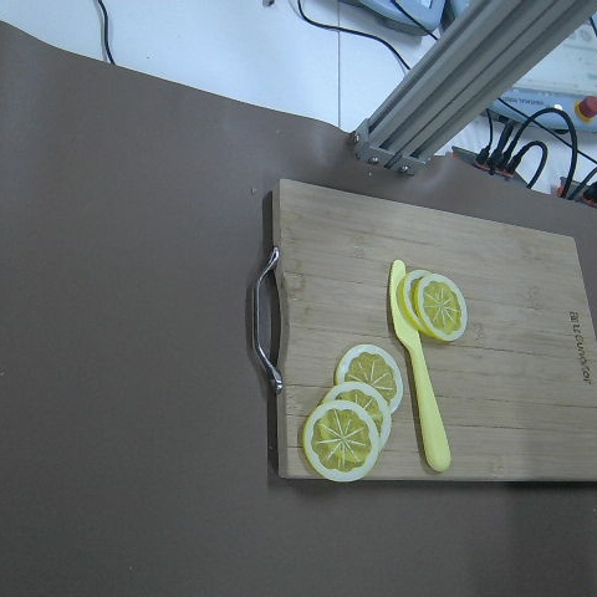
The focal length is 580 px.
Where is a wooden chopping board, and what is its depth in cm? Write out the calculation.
Pixel: (519, 384)
Endpoints: (447, 213), (447, 478)
Size in the image = 478 - 213 = 265 px
Real size ≈ 23.7 cm
Distance = focal length · real size / size in the image = 580 · 23.7 / 265 = 51.9 cm
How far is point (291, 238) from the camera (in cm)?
46.6
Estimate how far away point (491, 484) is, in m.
0.478
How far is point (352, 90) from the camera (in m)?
0.720
